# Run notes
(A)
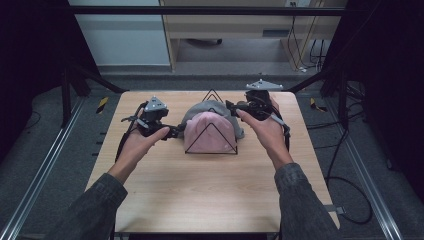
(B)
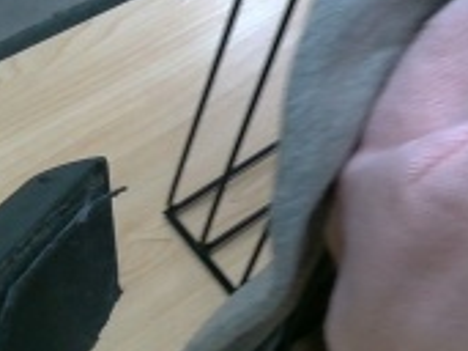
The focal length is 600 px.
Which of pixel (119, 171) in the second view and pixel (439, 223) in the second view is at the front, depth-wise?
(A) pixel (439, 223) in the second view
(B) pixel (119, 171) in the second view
(A) pixel (439, 223) in the second view
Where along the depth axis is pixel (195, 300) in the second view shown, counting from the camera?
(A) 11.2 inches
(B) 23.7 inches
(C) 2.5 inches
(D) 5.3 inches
(A) 11.2 inches
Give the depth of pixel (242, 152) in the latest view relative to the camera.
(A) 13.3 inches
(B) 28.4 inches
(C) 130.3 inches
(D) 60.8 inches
(A) 13.3 inches
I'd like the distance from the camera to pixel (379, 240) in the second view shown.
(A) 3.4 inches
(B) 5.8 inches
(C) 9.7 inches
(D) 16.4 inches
(B) 5.8 inches
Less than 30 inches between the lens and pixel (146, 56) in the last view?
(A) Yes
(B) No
(A) Yes
